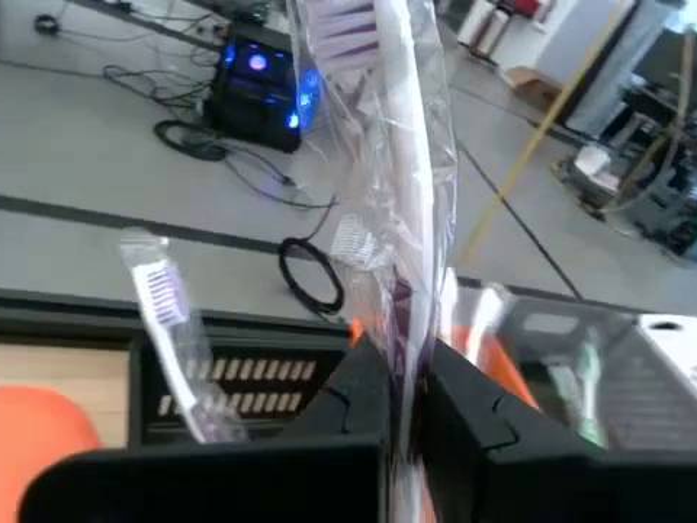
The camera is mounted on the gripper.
How far does the camera sit from the black bin seen at (251, 391)?
Answer: 24.8 cm or so.
What's the distance to the spot at pixel (535, 314) from the camera position?
Answer: The camera is 34.8 cm from the spot at pixel (535, 314).
distance from camera to the spot at pixel (170, 304)?
Answer: Close to 20.4 cm.
Please compare the spot at pixel (190, 217) and the spot at pixel (551, 438) and say which is nearer to the camera.
Answer: The spot at pixel (551, 438) is closer.
